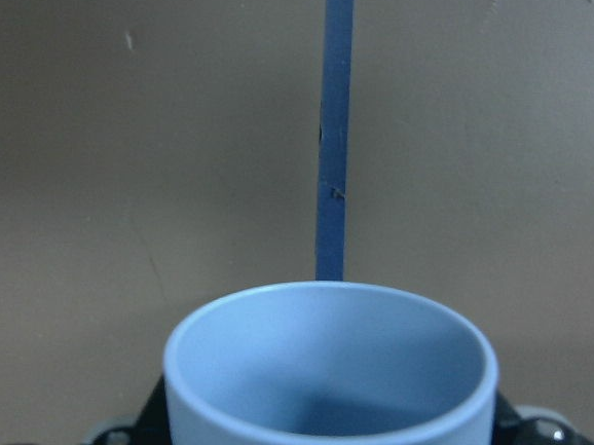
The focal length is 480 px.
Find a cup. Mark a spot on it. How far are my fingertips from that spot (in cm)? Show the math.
Where the fingertips would meet: at (315, 371), depth ~ 16.0 cm
Cup: at (310, 362), depth ~ 13.9 cm
Forward = object depth - fingertip depth = 13.9 - 16.0 = -2.1 cm
Right of the fingertips ~ -0.3 cm
Down from the fingertips ~ -1.0 cm
Total distance = sqrt(forward**2 + right**2 + down**2) = sqrt((-2.1)**2 + (-0.3)**2 + (-1.0)**2) = 2.3 cm
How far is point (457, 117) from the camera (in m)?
0.172
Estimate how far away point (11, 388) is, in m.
0.168
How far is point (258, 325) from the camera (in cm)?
14.1
